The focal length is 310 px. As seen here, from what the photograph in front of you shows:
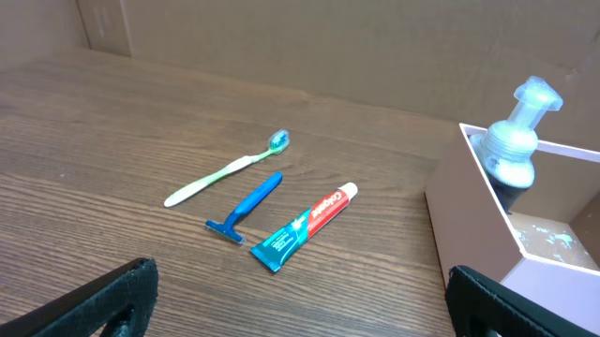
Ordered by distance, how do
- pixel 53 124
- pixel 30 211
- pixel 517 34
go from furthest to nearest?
pixel 517 34 > pixel 53 124 > pixel 30 211

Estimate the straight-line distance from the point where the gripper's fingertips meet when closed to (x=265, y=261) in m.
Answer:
0.186

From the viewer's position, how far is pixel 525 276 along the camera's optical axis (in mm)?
199

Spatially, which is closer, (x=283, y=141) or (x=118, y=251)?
(x=118, y=251)

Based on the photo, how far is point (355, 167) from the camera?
1.391 feet

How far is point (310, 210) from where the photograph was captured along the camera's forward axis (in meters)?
0.318

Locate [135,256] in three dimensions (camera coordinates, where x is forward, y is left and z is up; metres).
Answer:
(0.264, 0.145, -0.076)

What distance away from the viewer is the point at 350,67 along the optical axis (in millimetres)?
570

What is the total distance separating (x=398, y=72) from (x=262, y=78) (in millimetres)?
261

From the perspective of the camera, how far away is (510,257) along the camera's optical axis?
205 millimetres

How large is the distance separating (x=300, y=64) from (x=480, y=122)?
0.367m

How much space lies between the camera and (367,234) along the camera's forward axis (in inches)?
12.81

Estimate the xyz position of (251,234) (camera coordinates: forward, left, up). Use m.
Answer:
(0.303, 0.049, -0.065)

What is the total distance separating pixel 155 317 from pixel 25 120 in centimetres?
36.5

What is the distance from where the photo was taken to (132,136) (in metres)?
0.411

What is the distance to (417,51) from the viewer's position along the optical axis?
0.533 m

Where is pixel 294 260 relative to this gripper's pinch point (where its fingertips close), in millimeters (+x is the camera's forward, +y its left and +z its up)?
(190, 5, -52)

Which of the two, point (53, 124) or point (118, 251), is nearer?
point (118, 251)

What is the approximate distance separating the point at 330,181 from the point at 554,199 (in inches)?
10.75

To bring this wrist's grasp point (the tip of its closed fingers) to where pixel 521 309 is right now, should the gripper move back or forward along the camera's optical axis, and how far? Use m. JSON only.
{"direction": "back", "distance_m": 0.030}

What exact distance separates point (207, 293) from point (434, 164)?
1.195ft

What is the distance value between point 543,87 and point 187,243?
0.343 meters

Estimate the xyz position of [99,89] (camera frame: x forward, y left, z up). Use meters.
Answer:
(0.504, 0.336, 0.134)

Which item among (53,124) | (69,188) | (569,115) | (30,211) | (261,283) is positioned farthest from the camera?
(569,115)

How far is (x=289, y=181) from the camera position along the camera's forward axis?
0.379 m

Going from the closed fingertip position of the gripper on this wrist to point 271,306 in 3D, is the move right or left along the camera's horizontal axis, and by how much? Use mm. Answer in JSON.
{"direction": "left", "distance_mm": 23}
